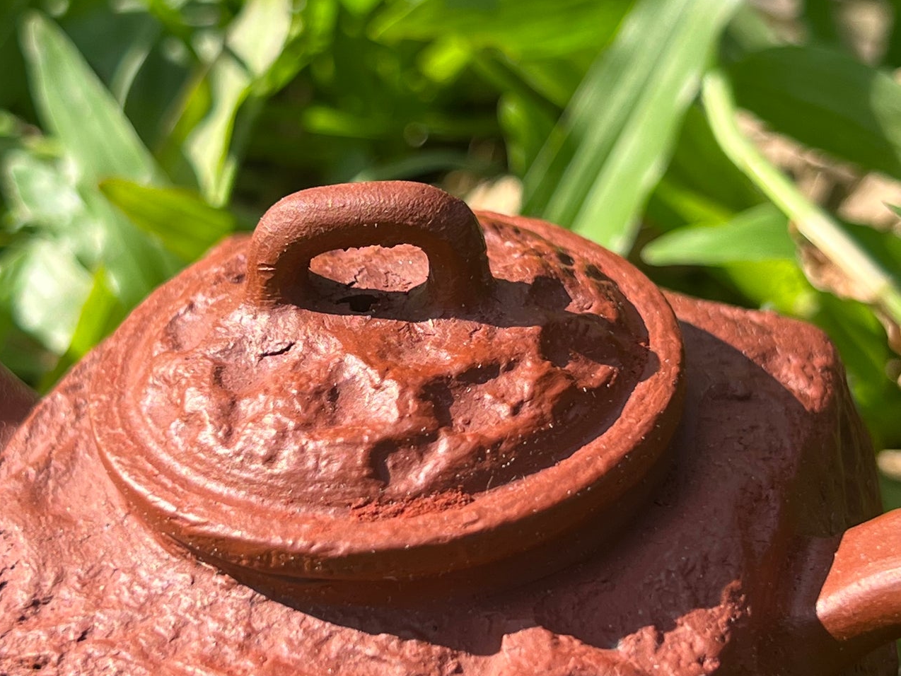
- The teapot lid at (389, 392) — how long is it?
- 5.7 cm
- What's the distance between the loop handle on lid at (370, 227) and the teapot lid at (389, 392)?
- 1.6 cm
